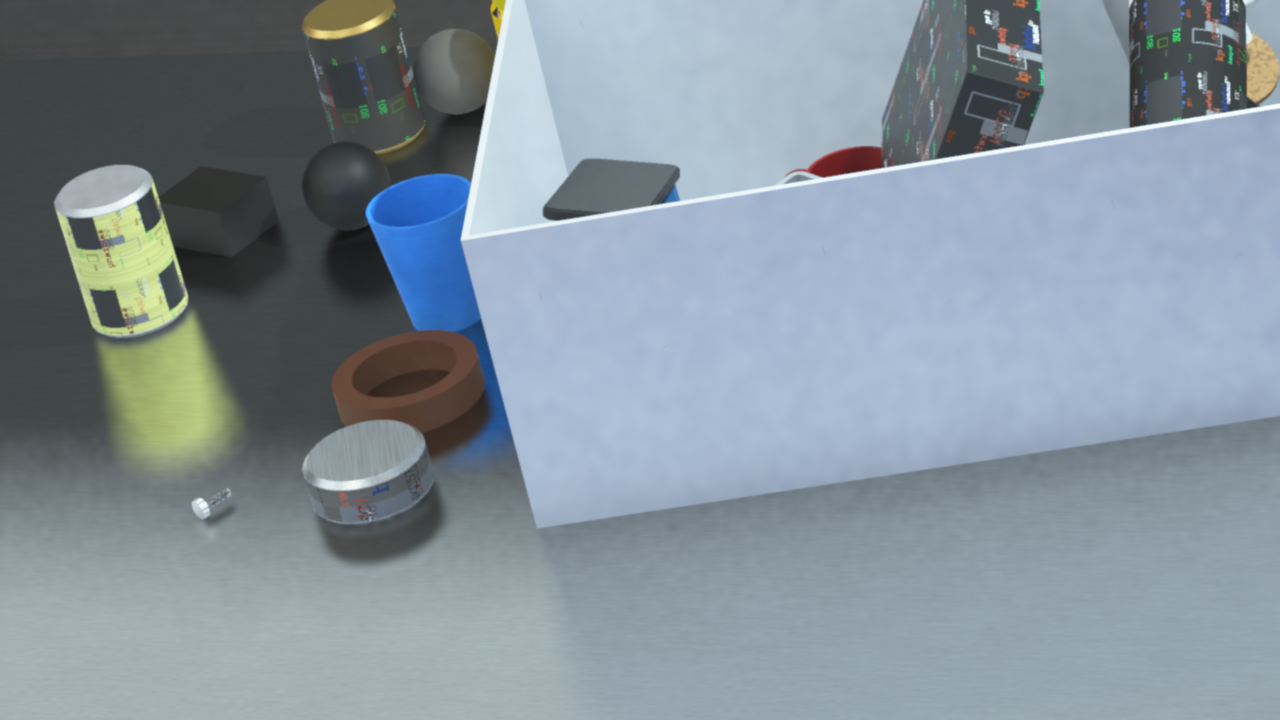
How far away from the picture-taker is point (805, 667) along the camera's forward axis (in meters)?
2.745

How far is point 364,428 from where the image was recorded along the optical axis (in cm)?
304.8

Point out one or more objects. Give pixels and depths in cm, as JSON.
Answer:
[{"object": "ball", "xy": [454, 71], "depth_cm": 348.0}]

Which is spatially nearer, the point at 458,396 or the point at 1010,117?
the point at 1010,117

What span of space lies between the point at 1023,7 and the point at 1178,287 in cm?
22.8

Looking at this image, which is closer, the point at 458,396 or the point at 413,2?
the point at 458,396

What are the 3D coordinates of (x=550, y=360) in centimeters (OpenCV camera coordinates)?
(-5.8, 0.0, 289.0)

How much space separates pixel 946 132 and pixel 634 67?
42.0cm

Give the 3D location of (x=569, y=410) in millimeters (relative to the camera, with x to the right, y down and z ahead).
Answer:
(-46, 33, 2908)

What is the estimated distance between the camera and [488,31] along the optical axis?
384.5 cm

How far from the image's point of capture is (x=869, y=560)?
111.61 inches

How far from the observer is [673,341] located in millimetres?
2878

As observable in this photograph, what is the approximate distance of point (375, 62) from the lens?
3.452m

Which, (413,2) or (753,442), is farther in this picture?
(413,2)

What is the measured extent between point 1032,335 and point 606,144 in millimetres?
501

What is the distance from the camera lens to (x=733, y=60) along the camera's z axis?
126.55 inches

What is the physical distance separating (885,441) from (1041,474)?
104 millimetres

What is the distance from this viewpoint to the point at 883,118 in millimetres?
3161
